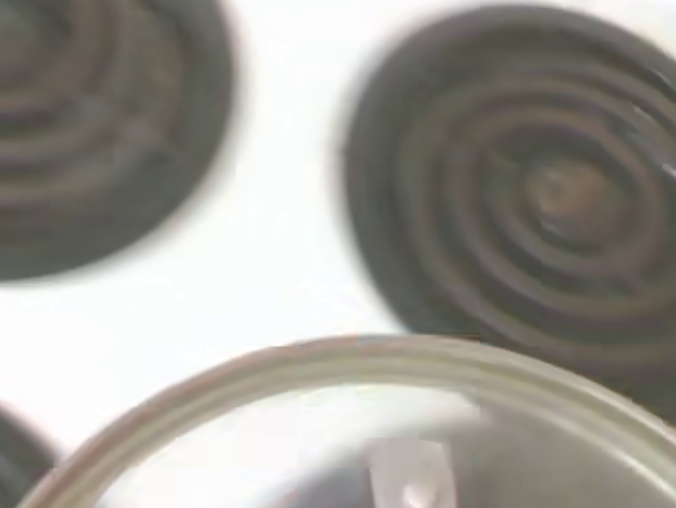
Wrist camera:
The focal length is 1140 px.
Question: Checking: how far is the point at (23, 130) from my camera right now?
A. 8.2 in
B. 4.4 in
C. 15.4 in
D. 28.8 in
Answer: C

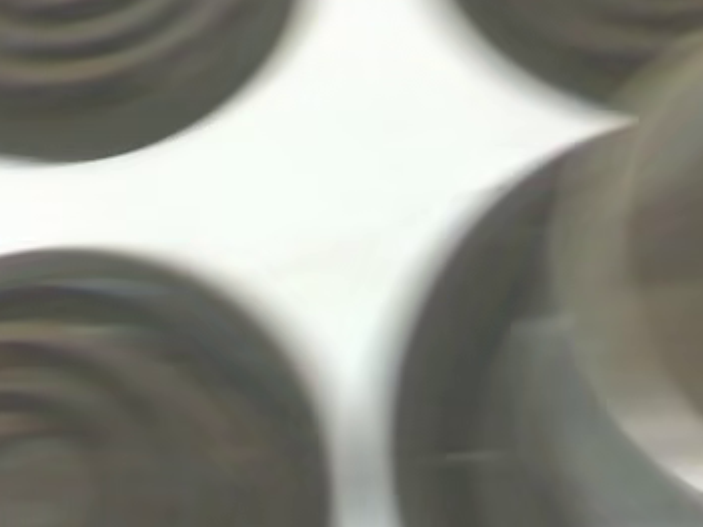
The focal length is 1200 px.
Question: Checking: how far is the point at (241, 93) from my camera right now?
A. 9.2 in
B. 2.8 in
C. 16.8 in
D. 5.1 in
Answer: C

